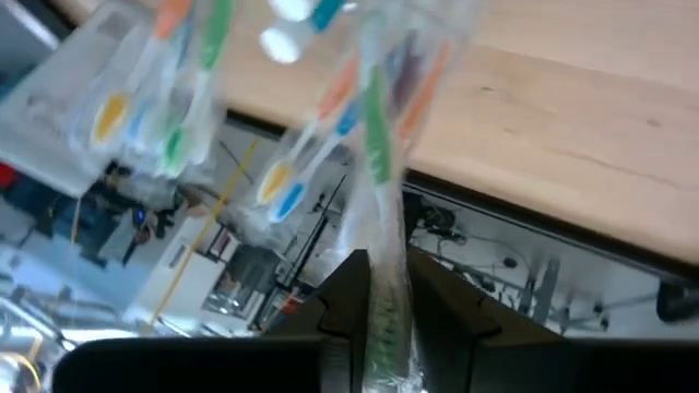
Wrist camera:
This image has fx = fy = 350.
The spot at column 419, row 233 is at a depth of 285cm.
Comparing the spot at column 72, row 253 with the spot at column 435, row 37, the object at greater depth is the spot at column 72, row 253.
The straight-line distance between the spot at column 277, row 176 and the spot at column 21, row 347 is 531cm.
The spot at column 277, row 176 is more remote from the camera than the spot at column 364, row 361 by 13cm.
Relative to the camera, the spot at column 123, row 270 sits at a depth of 489cm.
